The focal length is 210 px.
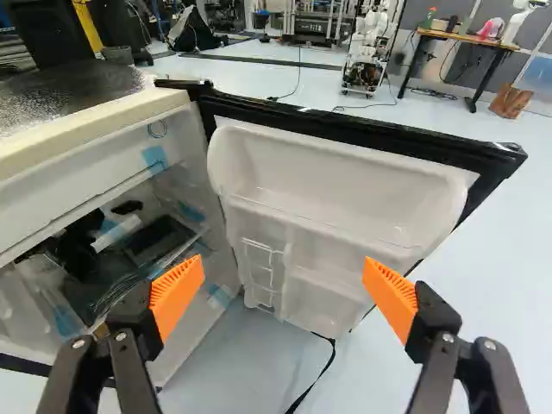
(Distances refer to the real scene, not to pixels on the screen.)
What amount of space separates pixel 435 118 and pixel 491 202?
1501 millimetres

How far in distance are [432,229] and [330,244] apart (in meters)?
0.172

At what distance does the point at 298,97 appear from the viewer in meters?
2.752

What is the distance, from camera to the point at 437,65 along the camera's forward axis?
9.393ft

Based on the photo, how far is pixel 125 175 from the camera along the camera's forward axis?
1.297ft

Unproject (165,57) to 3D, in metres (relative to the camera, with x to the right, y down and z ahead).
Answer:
(-2.422, -3.214, 4.087)

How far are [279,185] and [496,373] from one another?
1.157ft

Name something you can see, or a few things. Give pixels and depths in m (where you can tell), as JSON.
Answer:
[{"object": "wood-topped table", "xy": [470, 39], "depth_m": 2.214}, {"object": "long trough", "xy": [337, 194], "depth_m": 0.362}, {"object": "small ladder-like rack", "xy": [261, 267], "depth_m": 0.572}, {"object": "thin black cord", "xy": [316, 376]}]

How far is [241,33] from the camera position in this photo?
21.181 feet

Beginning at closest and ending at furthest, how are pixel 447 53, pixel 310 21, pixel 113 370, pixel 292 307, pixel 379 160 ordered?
pixel 113 370 < pixel 379 160 < pixel 292 307 < pixel 447 53 < pixel 310 21

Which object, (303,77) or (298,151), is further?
(303,77)

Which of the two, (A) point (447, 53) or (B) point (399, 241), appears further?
(A) point (447, 53)

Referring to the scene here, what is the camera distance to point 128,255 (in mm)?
631

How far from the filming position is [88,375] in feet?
0.310

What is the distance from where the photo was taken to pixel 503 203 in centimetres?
142.5

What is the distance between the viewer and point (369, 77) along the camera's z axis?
104.50 inches

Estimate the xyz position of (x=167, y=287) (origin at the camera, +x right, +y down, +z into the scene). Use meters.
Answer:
(-0.077, 0.047, 0.135)

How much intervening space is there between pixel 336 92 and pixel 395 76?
42.42 inches
